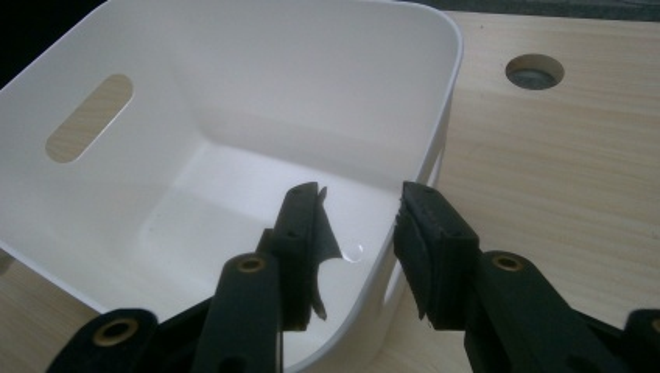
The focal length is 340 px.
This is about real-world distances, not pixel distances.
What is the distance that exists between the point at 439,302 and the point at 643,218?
249 mm

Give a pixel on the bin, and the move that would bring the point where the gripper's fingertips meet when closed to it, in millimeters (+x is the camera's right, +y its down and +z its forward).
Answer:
[234, 92], offset (-91, -88, 181)

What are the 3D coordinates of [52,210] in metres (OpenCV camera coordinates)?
(-0.203, 0.018, 0.245)

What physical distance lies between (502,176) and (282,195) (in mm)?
181

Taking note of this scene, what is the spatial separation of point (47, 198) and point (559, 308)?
30.8cm

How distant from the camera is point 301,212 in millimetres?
85

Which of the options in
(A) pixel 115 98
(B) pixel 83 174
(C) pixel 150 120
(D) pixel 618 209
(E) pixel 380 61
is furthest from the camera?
(A) pixel 115 98

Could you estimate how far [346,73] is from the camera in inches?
9.20

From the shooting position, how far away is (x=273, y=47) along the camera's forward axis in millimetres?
247

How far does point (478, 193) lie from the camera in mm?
267

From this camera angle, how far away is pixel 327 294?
0.814ft

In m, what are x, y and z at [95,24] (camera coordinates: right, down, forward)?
(-0.169, -0.117, 0.242)

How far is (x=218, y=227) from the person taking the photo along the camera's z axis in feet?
0.94

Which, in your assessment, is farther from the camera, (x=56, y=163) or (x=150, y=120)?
(x=150, y=120)

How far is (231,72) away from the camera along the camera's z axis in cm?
28.1

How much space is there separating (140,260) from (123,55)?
16.6cm

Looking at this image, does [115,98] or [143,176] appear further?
[115,98]

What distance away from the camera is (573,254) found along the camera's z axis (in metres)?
0.23
